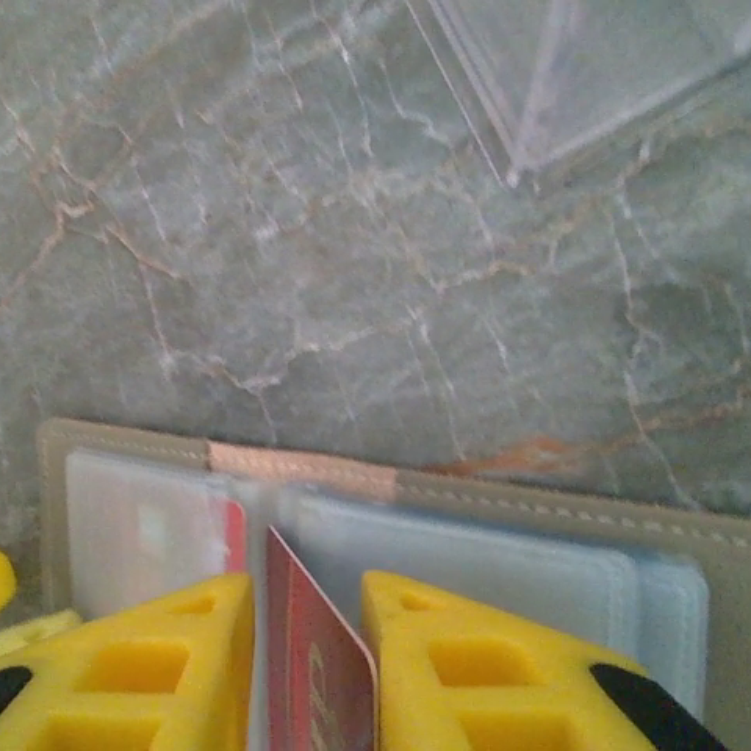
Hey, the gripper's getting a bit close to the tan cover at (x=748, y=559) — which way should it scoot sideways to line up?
Right.
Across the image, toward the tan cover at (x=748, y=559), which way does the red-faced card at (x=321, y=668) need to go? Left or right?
Right.
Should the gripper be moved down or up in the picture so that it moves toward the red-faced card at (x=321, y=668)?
Down.
